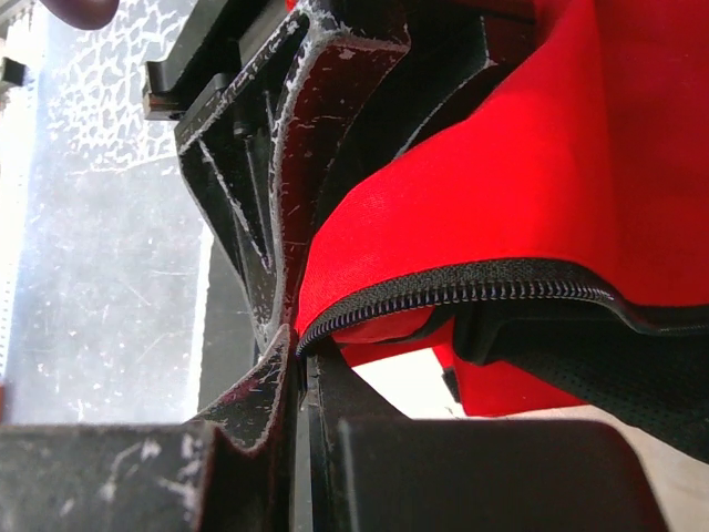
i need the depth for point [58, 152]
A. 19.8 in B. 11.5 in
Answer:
A
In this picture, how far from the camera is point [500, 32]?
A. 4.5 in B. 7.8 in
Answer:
A
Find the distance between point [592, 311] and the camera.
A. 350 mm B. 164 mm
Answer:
B
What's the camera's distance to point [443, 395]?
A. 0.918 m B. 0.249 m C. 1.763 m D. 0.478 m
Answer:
B
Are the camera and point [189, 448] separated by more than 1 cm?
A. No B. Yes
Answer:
B
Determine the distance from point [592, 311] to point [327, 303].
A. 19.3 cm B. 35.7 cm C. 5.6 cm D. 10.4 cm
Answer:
D
